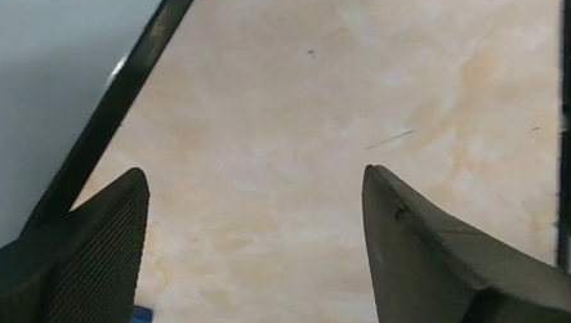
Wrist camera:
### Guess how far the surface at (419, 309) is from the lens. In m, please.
0.098

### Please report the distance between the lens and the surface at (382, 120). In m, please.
0.208

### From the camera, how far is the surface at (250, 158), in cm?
23.2

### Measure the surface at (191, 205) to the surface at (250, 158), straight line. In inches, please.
1.8

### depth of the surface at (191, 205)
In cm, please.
25.9

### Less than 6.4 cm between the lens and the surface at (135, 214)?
no

